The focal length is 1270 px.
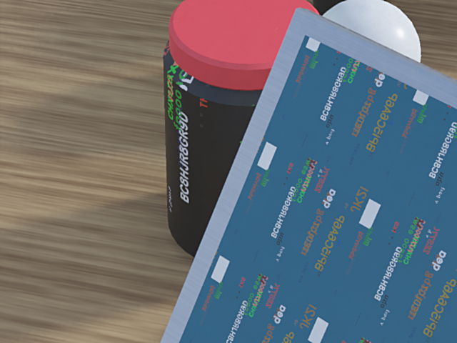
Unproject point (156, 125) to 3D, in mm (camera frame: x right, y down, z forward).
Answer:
(-43, -27, 752)

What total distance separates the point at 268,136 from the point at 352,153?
40 mm

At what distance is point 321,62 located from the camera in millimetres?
510

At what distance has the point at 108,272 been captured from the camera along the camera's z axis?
0.66m

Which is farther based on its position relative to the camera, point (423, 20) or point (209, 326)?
point (423, 20)

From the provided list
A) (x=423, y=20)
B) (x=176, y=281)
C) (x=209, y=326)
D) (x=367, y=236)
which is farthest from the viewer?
(x=423, y=20)

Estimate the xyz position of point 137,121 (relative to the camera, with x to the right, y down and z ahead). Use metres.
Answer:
(-0.054, -0.029, 0.754)

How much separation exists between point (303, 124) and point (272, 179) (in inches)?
1.05

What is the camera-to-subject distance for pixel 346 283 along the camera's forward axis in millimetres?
503

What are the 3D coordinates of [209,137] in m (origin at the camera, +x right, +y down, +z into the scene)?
(-0.009, -0.016, 0.600)

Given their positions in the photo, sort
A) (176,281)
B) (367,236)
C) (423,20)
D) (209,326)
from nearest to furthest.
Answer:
1. (367,236)
2. (209,326)
3. (176,281)
4. (423,20)

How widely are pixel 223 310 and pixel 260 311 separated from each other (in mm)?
19

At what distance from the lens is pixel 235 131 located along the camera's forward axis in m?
0.59

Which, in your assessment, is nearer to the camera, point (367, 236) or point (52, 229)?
point (367, 236)

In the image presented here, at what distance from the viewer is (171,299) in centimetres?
64.3

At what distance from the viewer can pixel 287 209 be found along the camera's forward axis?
51.8 cm

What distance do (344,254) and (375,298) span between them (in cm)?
2.1

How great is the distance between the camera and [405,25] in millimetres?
731

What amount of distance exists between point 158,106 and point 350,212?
285 mm

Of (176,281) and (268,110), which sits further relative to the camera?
(176,281)

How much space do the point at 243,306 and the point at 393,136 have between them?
98 millimetres

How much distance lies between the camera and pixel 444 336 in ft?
1.57

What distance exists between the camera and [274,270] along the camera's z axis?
20.52 inches
